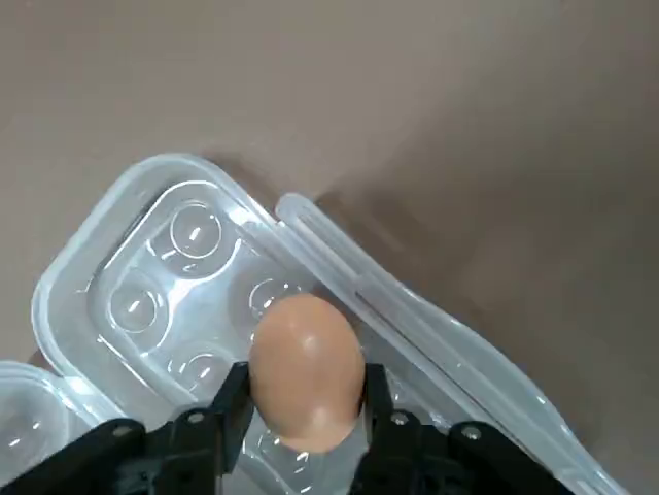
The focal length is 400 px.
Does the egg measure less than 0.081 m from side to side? yes
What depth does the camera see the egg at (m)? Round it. 0.13 m
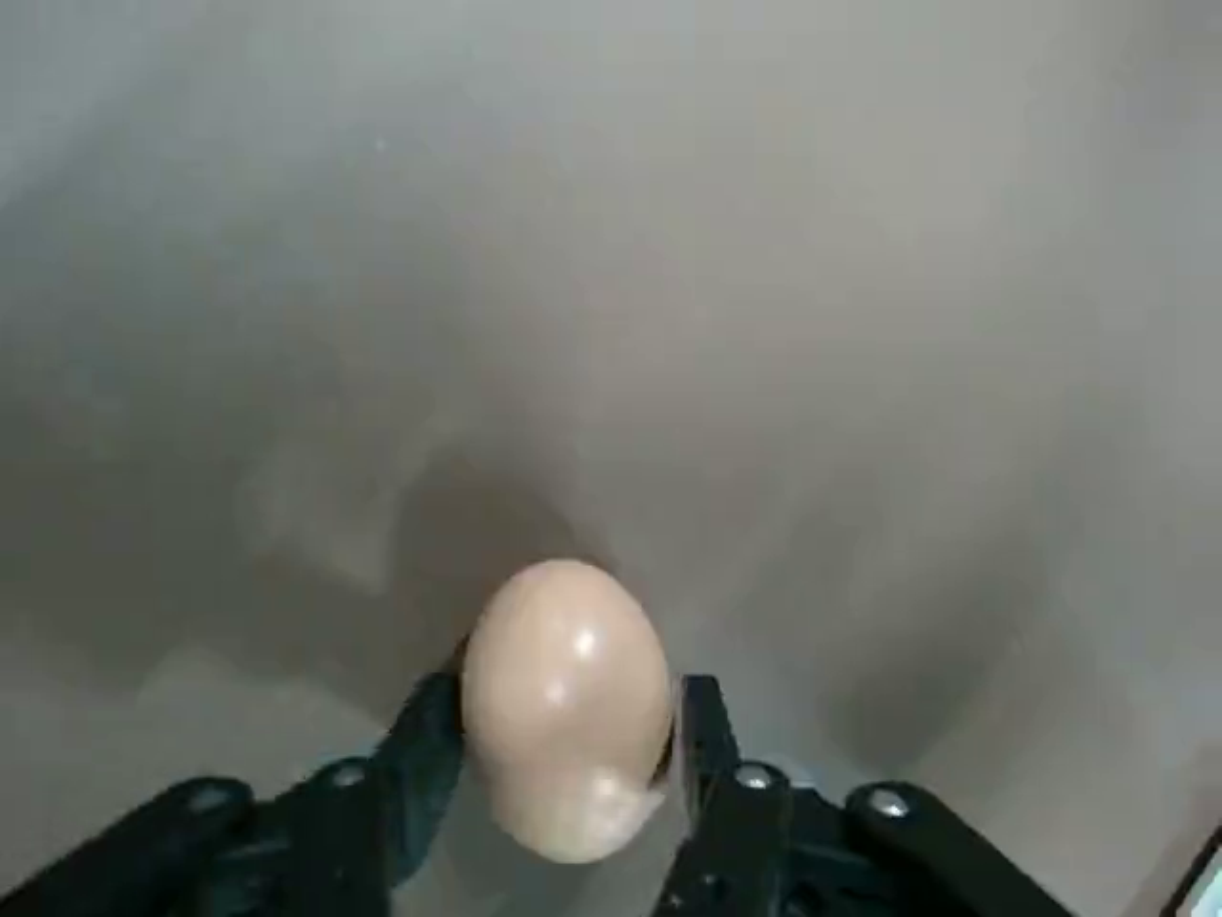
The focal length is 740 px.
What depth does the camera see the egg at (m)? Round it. 0.13 m
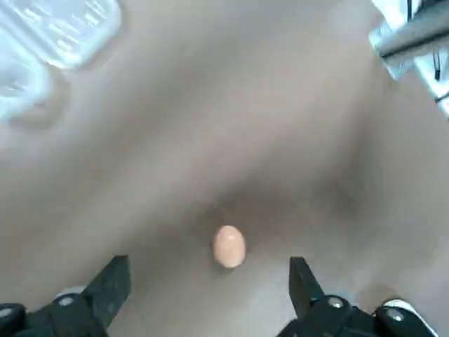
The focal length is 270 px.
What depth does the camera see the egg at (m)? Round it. 0.38 m
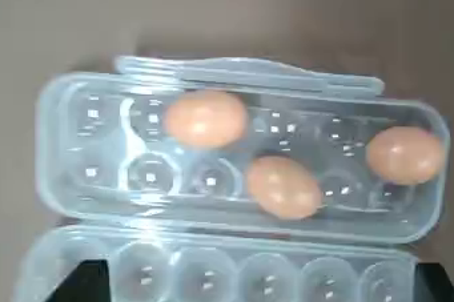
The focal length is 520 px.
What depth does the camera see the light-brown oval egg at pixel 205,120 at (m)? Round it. 0.36 m
